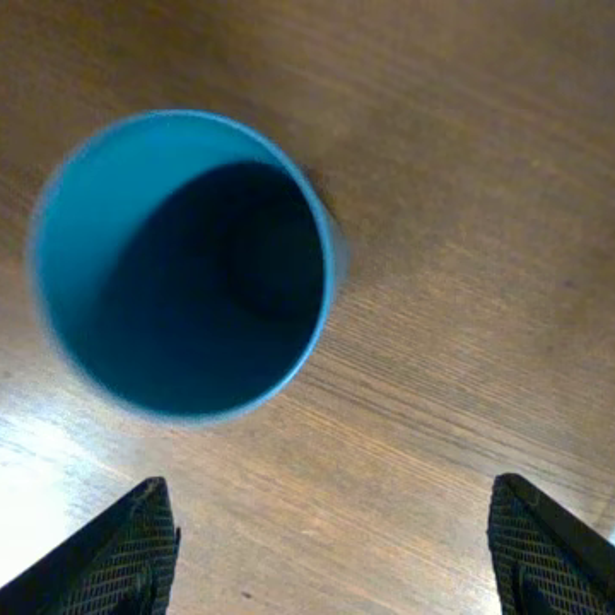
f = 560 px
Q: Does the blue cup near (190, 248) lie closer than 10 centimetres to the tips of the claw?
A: no
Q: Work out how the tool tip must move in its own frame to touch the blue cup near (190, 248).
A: left 7.3 centimetres, down 2.3 centimetres, forward 19.1 centimetres
